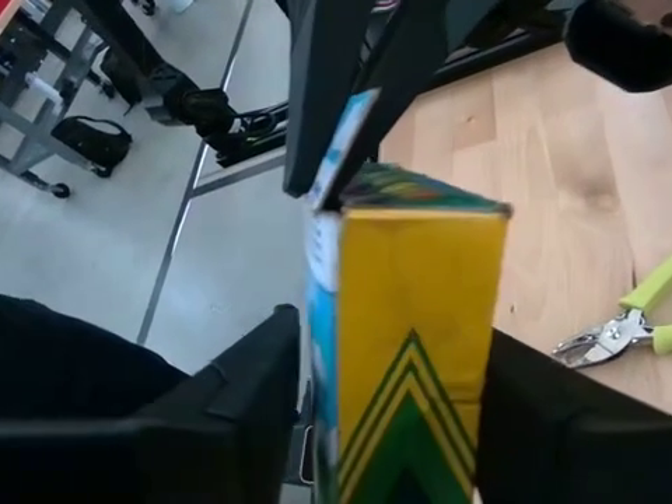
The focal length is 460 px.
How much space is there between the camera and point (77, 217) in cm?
321.4

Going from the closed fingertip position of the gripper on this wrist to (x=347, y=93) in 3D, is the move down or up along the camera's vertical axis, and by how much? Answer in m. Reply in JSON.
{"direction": "up", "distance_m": 0.044}

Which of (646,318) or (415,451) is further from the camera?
(646,318)

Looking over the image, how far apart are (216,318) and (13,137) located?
8.924 ft

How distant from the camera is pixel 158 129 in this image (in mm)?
3149

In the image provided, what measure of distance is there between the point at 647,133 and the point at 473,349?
15.97 inches

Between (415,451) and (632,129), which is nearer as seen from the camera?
(415,451)

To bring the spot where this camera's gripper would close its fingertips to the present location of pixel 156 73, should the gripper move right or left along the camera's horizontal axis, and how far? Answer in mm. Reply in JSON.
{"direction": "left", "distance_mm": 262}

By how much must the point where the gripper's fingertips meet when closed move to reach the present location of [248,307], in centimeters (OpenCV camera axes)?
(-35.9, 20.1, 170.1)

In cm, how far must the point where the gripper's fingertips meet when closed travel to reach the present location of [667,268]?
29.8

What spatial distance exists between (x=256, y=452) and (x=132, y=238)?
2.81 metres

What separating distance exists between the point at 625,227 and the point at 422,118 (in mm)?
262

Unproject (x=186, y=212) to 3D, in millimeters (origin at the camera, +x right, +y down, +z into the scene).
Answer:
(-798, -214, 2417)

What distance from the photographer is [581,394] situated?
65 millimetres

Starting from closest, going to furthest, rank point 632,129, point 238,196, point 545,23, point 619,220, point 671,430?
point 671,430, point 619,220, point 632,129, point 545,23, point 238,196

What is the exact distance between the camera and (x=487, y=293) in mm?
70

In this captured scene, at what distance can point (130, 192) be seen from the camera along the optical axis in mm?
2911

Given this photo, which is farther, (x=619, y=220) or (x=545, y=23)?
(x=545, y=23)

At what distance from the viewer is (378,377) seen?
0.240 feet

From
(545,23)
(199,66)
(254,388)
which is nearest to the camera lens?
(254,388)

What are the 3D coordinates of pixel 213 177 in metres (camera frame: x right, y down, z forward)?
(-0.663, -0.406, 2.445)

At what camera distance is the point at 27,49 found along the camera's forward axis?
133.08 inches

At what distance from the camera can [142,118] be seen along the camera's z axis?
3410 mm

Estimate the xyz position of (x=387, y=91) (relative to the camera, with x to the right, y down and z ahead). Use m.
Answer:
(0.008, -0.026, 0.072)

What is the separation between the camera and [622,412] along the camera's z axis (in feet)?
0.20

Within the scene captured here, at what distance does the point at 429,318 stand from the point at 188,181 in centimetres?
268.1

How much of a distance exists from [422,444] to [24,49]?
4.35 metres
